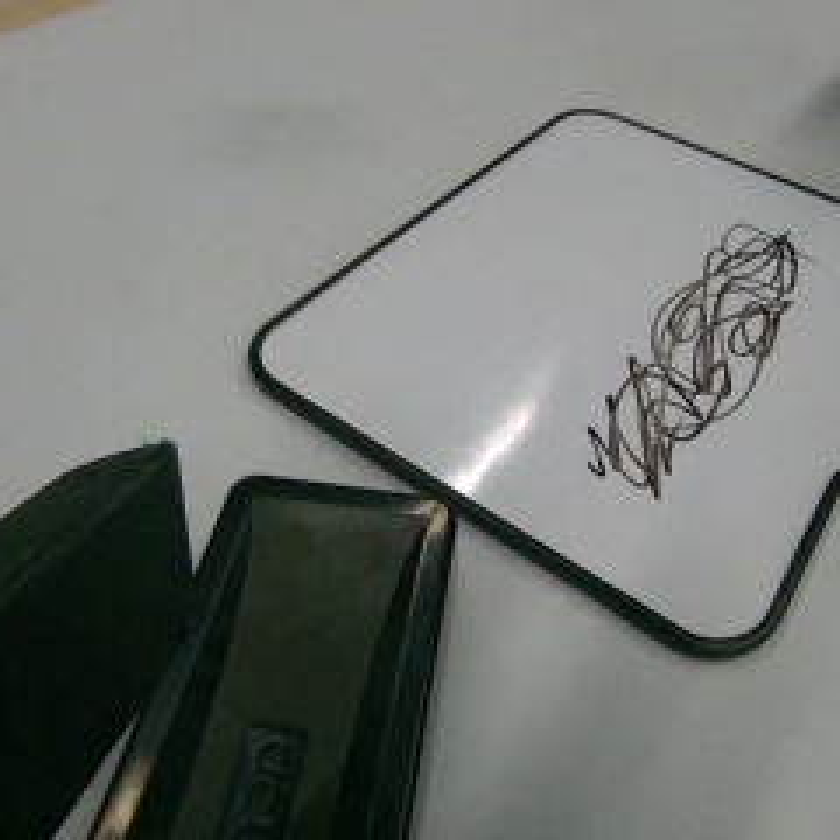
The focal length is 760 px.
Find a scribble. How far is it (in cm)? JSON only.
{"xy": [715, 330], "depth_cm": 24.2}
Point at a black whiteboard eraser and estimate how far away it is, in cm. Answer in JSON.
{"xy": [274, 743], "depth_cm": 12.7}
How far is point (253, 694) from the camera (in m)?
0.132
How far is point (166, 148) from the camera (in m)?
0.296
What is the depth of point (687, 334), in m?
0.240
